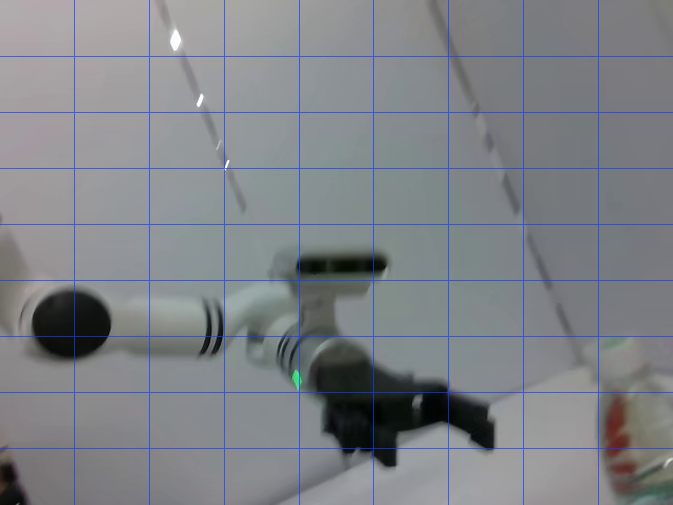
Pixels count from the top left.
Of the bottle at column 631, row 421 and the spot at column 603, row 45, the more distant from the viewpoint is the spot at column 603, row 45.
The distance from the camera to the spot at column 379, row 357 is 959 mm.
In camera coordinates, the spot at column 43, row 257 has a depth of 874 mm.
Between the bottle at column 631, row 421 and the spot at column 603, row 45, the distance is 485 mm.
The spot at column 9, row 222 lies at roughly 873 mm from the camera.
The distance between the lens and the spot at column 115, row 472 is 864 mm.
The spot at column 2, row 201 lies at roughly 873 mm from the camera.
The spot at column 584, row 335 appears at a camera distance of 957 mm.
